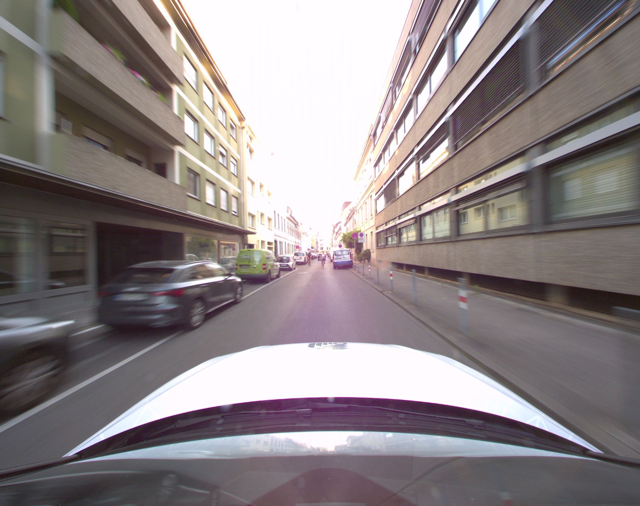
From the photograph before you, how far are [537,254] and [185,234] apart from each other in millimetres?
13018

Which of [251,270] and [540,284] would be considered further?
[251,270]

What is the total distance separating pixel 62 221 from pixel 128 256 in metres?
6.57

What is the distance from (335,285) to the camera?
1080 centimetres

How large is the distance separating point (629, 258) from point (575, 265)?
83cm

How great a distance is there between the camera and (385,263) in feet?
68.1

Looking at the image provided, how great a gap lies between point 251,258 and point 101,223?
5870 millimetres

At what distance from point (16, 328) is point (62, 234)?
22.6ft

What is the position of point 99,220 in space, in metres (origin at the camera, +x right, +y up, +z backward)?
(-6.72, 0.91, -7.15)

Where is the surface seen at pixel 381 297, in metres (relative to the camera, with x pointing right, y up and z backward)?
(1.86, -1.48, -7.76)

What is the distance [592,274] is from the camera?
167 inches

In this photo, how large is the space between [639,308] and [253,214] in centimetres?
2146

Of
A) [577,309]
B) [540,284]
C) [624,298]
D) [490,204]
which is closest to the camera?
[624,298]

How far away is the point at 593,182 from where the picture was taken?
1456 centimetres

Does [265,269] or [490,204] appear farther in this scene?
[265,269]

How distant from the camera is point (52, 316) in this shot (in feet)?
9.27

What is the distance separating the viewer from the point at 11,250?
29.0ft

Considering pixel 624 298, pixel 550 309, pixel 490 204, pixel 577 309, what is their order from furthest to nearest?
1. pixel 490 204
2. pixel 550 309
3. pixel 577 309
4. pixel 624 298

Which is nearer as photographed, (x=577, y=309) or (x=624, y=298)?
(x=624, y=298)

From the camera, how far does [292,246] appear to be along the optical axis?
47.7 m

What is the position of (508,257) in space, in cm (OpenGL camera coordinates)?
(475, -14, -617)

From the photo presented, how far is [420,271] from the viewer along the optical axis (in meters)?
12.9

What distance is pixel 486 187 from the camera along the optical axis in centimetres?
691
